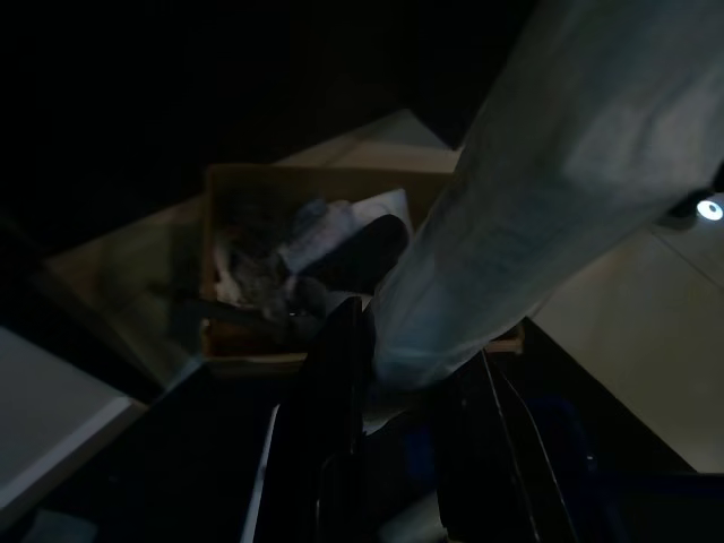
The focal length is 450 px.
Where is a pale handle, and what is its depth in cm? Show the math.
Position in the image: (544, 191)
Endpoints: (464, 141), (629, 234)
Size in pixels = √((629 − 464)² + (234 − 141)²) = 189 px
Real size ≈ 2.3 cm
Distance from the camera = focal length × real size / size in pixels = 450 × 2.3 / 189 = 5.5 cm
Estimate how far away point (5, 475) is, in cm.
47.0
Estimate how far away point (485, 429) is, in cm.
6.9
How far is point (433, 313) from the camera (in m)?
0.06
